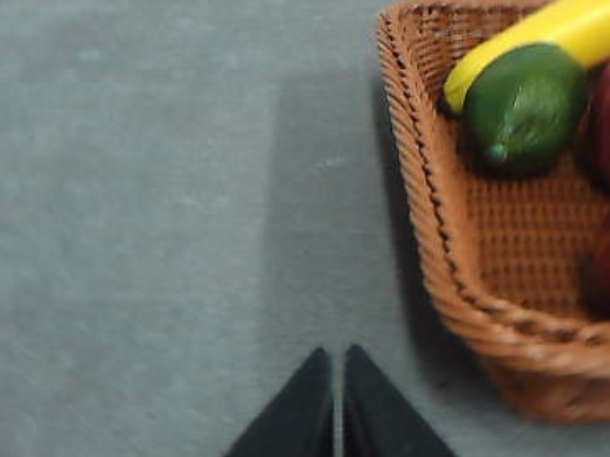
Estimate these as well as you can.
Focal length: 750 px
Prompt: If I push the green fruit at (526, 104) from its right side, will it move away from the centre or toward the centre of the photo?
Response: Toward the centre.

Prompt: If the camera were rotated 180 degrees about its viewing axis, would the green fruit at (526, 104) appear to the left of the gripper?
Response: Yes.

